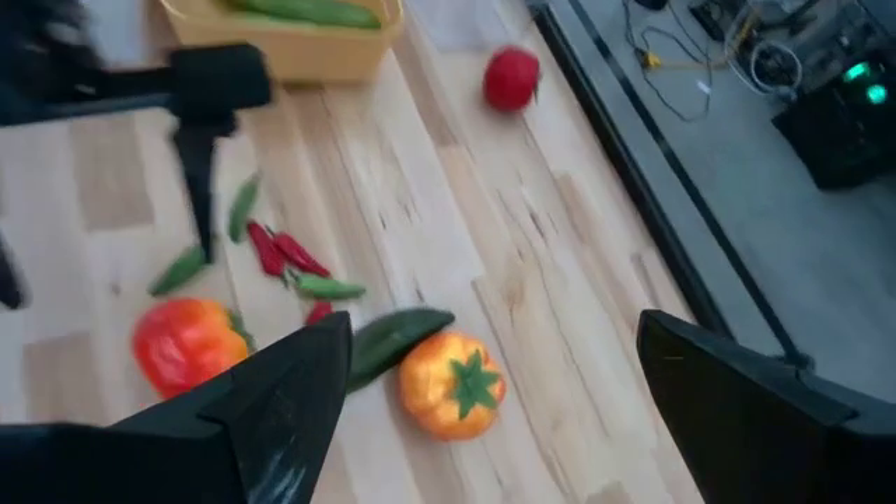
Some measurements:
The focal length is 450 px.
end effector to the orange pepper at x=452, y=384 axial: 178 millimeters
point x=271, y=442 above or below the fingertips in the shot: Below
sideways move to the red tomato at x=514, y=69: Right by 51 millimeters
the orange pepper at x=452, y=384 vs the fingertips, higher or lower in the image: Lower
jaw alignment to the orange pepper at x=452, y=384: Left by 14 millimeters and down by 147 millimeters
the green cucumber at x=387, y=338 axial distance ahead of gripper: 219 millimeters
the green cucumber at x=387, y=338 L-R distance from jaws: Left by 66 millimeters
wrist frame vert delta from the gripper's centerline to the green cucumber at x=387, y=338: Down by 133 millimeters
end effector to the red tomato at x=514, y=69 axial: 434 millimeters
